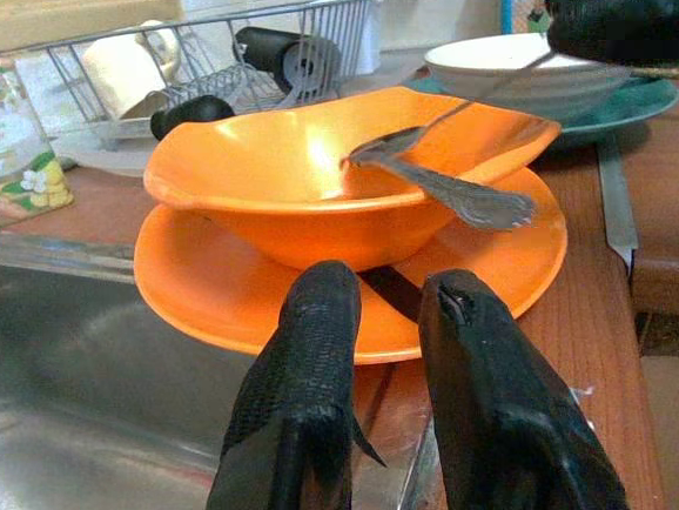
Measured from the camera, the farther of pixel x=145, y=503 and pixel x=334, y=82 is pixel x=334, y=82.
The distance between the camera and pixel x=584, y=350 comes out to 180mm.
Between pixel x=115, y=468 and pixel x=0, y=27, the one that lies farther from the camera is pixel x=0, y=27.
From the camera's viewpoint, the closer of pixel x=491, y=398 and pixel x=625, y=357 is pixel x=491, y=398.
Pixel x=491, y=398 lies at a distance from pixel x=625, y=357 of about 146mm.
The estimated distance from pixel x=584, y=350 to pixel x=145, y=503 is 302mm.
